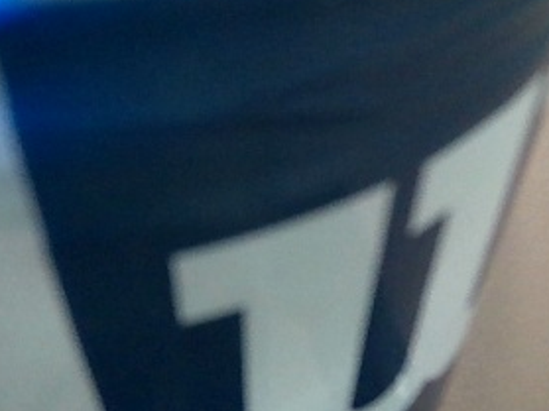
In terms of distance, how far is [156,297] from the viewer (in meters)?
0.072

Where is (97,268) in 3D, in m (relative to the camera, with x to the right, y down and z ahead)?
(-0.017, 0.006, 0.071)

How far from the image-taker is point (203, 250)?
0.243ft

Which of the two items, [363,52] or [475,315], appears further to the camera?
[475,315]

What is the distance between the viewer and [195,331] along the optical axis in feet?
0.242

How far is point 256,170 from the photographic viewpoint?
7.8 centimetres

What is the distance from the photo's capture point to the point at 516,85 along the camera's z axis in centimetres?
22.6

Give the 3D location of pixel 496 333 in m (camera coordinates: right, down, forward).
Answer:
(0.074, 0.043, 0.259)

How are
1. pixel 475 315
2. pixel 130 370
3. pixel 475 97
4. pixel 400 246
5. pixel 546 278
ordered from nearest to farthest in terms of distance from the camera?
pixel 130 370
pixel 400 246
pixel 475 97
pixel 475 315
pixel 546 278

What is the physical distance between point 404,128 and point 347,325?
1.52 inches

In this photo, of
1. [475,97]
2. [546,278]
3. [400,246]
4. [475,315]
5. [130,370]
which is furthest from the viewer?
[546,278]

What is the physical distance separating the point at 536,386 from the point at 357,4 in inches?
7.43

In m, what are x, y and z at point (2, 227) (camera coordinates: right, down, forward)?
(-0.025, 0.002, 0.070)

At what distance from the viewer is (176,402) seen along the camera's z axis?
0.074 metres

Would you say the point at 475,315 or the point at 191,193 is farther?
the point at 475,315

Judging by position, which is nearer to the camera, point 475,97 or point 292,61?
point 292,61

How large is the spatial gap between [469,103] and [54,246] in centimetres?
12.1

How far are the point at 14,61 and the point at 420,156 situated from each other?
0.286 ft

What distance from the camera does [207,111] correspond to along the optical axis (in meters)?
0.077

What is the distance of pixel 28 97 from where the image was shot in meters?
0.073

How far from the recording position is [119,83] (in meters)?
0.075

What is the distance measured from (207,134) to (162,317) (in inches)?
0.73

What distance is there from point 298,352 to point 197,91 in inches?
1.14
